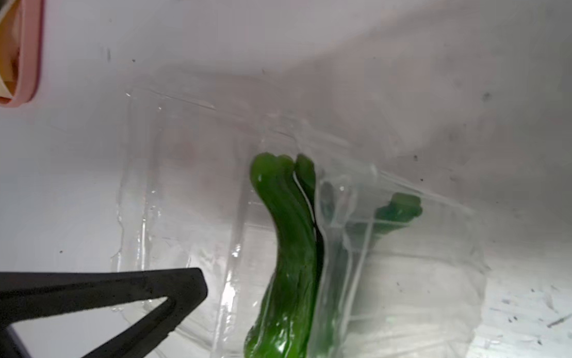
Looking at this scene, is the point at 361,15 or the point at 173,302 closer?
the point at 173,302

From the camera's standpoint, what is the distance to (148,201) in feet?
0.952

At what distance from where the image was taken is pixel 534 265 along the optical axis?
0.130 metres

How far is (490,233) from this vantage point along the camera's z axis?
14.1cm

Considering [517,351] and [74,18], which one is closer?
[517,351]

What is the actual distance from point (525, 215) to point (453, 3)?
9.6 centimetres

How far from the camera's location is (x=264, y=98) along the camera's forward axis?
0.220m

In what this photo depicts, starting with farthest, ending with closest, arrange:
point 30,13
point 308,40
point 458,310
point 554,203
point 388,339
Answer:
point 30,13 > point 308,40 > point 388,339 > point 458,310 > point 554,203

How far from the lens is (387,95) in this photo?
17.2 centimetres

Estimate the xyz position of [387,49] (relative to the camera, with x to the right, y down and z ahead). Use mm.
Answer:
(52, -60, 172)

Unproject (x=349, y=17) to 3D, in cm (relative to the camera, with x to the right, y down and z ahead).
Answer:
(3.5, -7.9, 18.4)

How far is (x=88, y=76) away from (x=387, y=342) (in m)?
0.310

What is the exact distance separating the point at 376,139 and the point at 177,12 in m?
0.172

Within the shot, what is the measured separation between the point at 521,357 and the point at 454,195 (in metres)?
0.074

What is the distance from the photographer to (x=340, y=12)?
0.188 metres

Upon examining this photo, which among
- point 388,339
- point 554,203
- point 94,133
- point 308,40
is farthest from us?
point 94,133

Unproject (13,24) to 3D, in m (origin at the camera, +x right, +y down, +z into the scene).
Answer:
(-0.232, -0.125, 0.373)

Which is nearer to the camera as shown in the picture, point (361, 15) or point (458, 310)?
point (458, 310)

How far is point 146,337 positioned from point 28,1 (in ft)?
1.089

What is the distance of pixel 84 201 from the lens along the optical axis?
1.126ft

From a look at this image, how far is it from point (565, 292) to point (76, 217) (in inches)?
14.76

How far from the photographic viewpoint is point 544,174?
12.8 centimetres

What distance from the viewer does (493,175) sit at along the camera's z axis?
0.140 m
